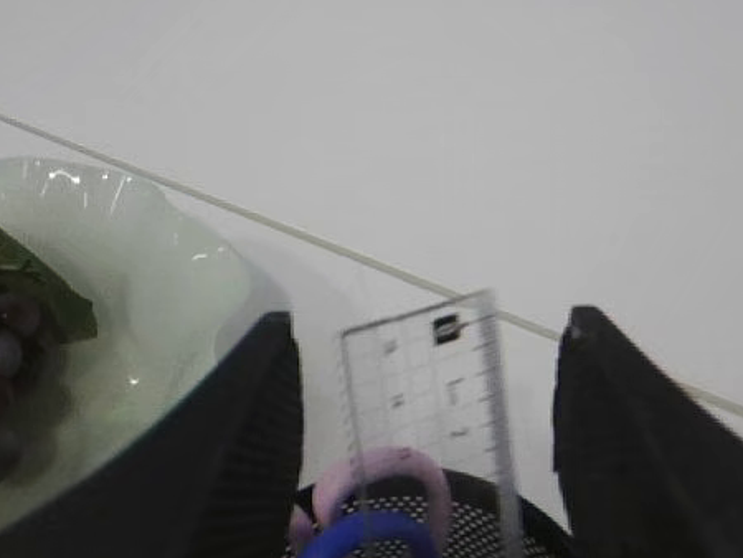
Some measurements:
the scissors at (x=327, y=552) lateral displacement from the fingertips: 0.6 in left
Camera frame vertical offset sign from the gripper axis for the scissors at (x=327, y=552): down
